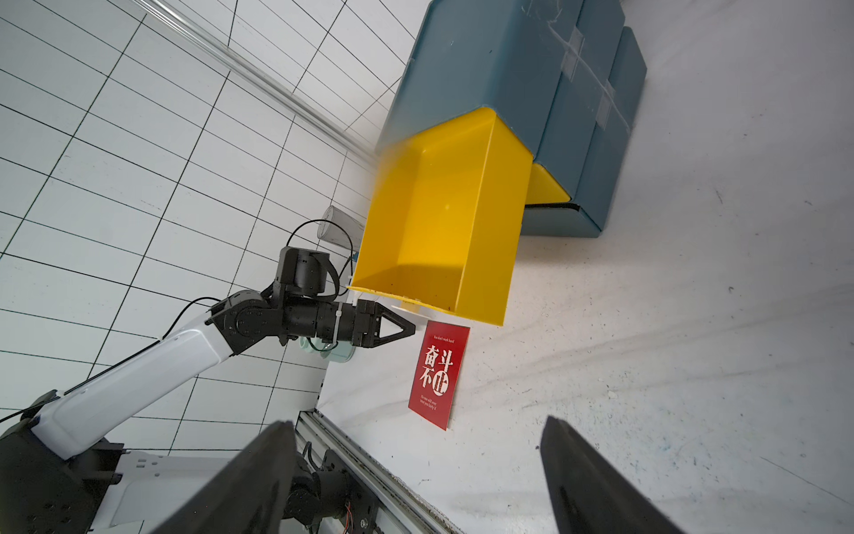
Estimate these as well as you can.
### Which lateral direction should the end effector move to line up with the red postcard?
right

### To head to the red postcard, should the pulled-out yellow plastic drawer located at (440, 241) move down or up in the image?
down

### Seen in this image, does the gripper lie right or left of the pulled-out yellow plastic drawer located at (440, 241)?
left

